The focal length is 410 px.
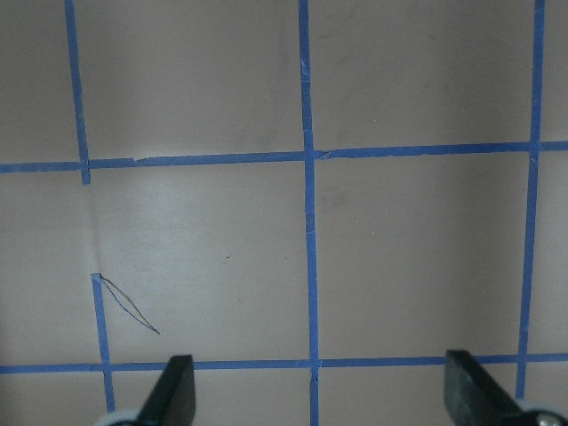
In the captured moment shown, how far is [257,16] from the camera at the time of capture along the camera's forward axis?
0.42 metres

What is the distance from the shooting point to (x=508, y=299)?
461 mm

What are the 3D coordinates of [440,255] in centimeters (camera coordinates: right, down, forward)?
(17.5, 4.8, 45.6)

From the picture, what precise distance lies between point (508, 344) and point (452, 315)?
0.08 m

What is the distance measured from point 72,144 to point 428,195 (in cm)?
39.2

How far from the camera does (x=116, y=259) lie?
0.47 meters

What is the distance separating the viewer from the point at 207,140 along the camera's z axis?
445 millimetres

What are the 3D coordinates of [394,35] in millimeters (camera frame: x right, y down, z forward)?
(114, -184, 421)

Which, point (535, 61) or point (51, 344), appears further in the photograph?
point (51, 344)

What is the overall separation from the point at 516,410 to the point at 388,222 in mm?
348

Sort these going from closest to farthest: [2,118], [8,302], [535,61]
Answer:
1. [535,61]
2. [2,118]
3. [8,302]

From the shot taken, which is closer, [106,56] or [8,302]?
[106,56]

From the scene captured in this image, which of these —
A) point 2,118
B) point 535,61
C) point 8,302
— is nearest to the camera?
point 535,61

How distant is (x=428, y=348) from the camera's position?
474 millimetres

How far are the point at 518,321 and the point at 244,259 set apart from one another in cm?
32.2

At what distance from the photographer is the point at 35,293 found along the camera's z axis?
481 mm

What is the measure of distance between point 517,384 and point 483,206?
0.22 meters

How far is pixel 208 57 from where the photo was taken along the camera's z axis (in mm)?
431

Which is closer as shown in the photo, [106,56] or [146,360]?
[106,56]

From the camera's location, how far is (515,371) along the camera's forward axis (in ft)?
1.56

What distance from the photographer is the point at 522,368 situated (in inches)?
18.67

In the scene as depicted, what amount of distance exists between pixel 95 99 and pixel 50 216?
142 millimetres

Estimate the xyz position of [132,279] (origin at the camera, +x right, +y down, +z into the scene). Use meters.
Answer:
(-0.174, 0.076, 0.474)
